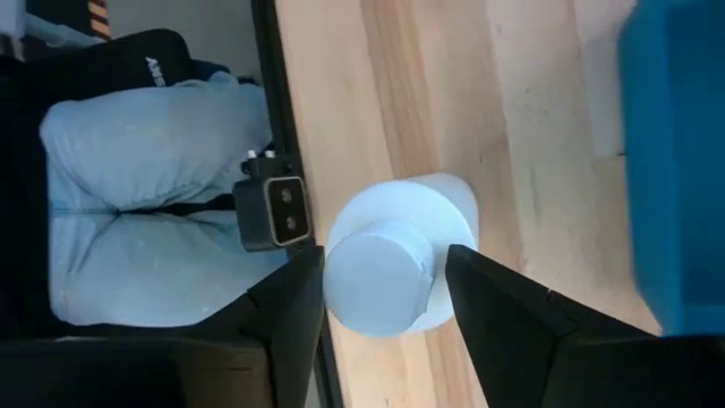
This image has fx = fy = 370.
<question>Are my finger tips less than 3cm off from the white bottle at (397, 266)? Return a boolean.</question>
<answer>true</answer>
